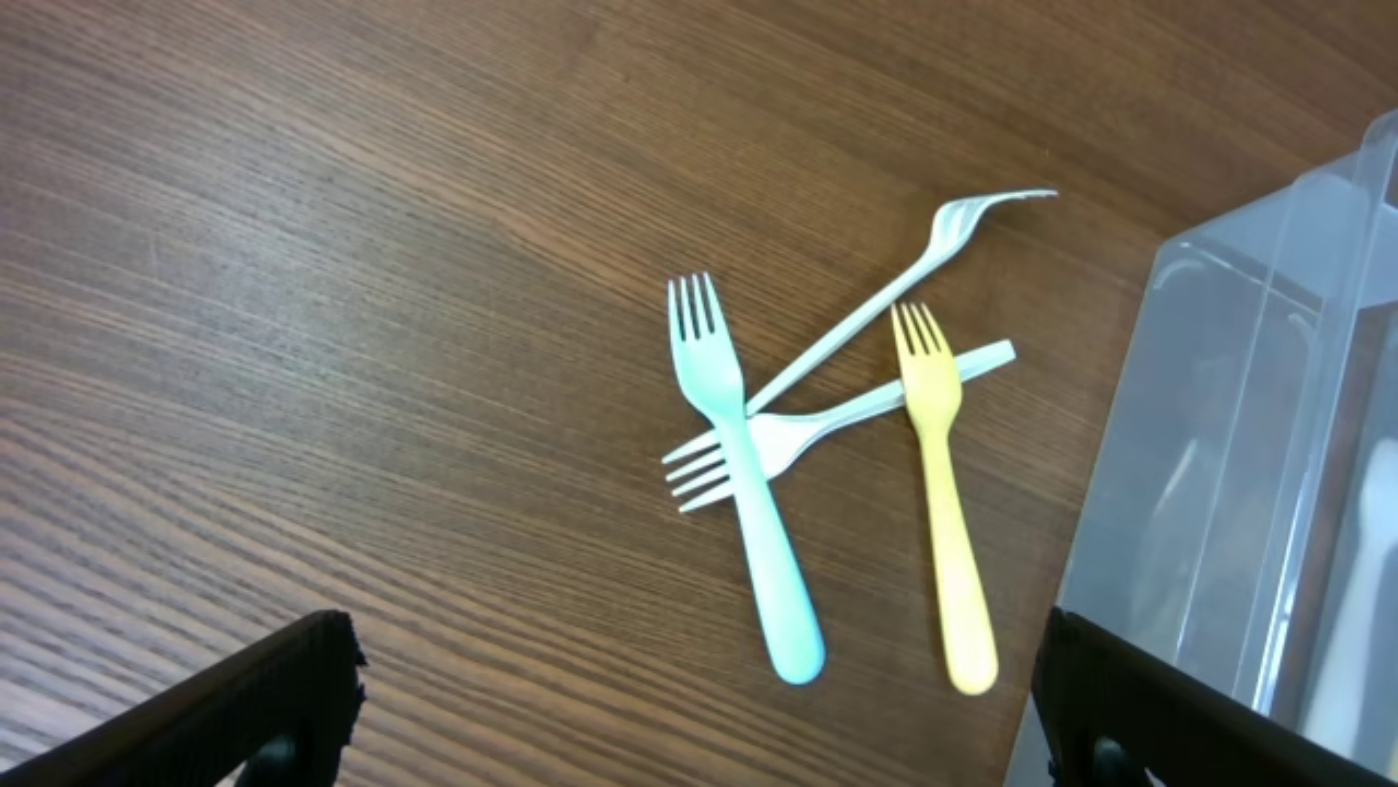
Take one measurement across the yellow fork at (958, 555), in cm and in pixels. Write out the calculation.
Physical size ≈ 15.7 cm
Endpoints: (919, 305), (980, 692)
Size in the image = √((980 - 919)² + (692 - 305)²) = 392 px
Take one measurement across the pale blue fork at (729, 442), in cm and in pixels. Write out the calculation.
Physical size ≈ 15.8 cm
Endpoints: (681, 281), (803, 683)
Size in the image = √((803 - 681)² + (683 - 281)²) = 420 px
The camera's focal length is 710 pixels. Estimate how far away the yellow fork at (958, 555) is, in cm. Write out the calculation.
Depth = focal length × physical size / size in the image = 710 × 15.7 / 392 = 28.4 cm
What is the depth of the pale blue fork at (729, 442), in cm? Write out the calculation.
Depth = focal length × physical size / size in the image = 710 × 15.8 / 420 = 26.7 cm
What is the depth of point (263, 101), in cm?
25.3
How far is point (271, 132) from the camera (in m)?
0.252
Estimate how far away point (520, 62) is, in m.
0.276
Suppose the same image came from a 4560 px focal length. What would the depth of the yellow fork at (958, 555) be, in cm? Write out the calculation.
Depth = focal length × physical size / size in the image = 4560 × 15.7 / 392 = 182.6 cm
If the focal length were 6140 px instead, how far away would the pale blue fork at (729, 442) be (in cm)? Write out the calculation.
Depth = focal length × physical size / size in the image = 6140 × 15.8 / 420 = 231.0 cm
